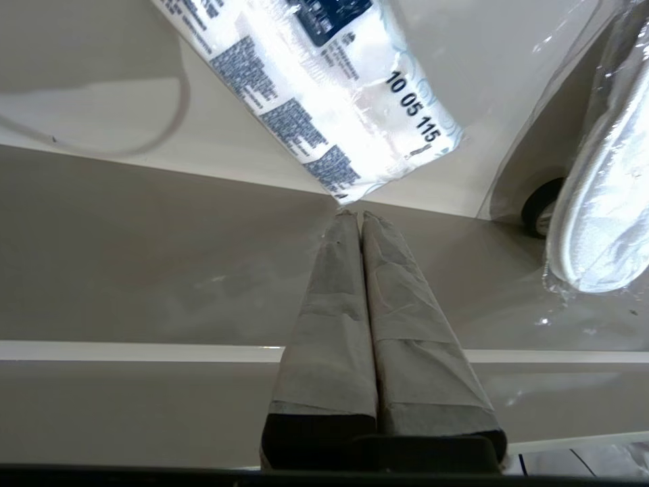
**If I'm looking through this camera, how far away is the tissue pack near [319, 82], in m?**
0.249 metres

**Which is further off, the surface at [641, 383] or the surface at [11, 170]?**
the surface at [641, 383]

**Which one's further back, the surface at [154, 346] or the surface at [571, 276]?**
the surface at [571, 276]

